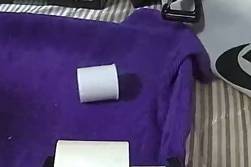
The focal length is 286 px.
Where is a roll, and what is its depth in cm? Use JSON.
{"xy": [98, 83], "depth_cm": 22.5}
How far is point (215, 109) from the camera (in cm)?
24.4
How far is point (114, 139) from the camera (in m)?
0.219
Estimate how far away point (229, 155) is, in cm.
21.4
